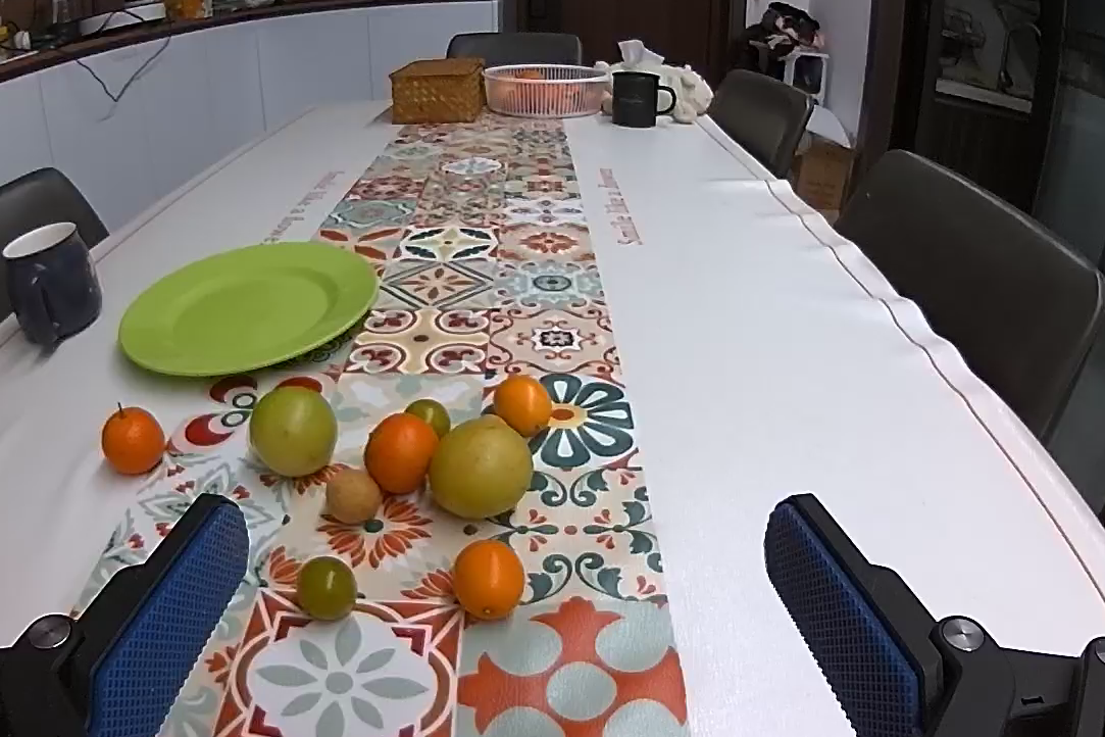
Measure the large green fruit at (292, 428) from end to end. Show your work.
True size ≈ 4.9 cm
Opposite edges: (270, 391), (317, 472)
Size in the image = √((317 − 270)² + (472 − 391)²) = 94 px
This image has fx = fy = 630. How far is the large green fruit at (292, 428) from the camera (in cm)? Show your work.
Distance from the camera = focal length × true size / size in the image = 630 × 4.9 / 94 = 32.8 cm
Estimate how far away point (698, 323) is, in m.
0.479
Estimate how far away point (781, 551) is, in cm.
10.1
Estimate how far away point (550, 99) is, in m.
1.150
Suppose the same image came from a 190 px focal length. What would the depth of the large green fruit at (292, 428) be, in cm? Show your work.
Distance from the camera = focal length × true size / size in the image = 190 × 4.9 / 94 = 9.9 cm
